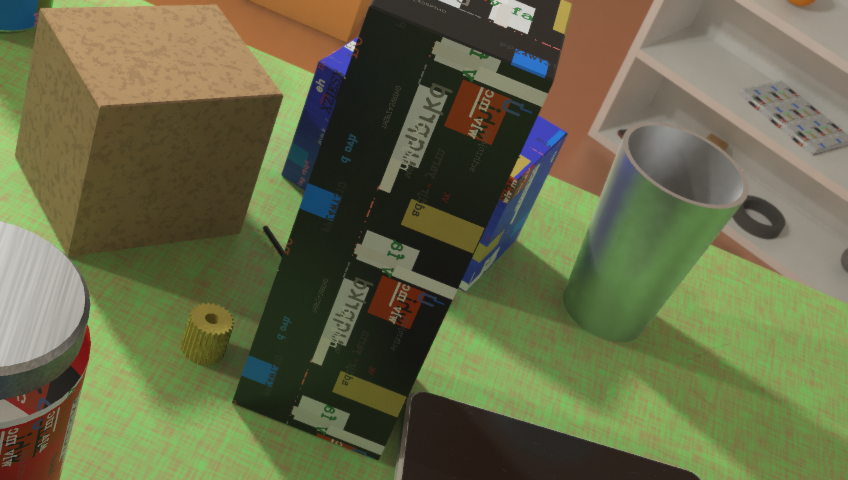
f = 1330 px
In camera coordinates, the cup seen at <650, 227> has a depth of 26.7 inches.
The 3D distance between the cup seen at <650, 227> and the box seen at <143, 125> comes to 10.1 inches.
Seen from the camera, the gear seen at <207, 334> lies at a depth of 23.9 inches.
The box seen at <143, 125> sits 24.1 inches from the camera.
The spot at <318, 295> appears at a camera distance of 22.1 inches.
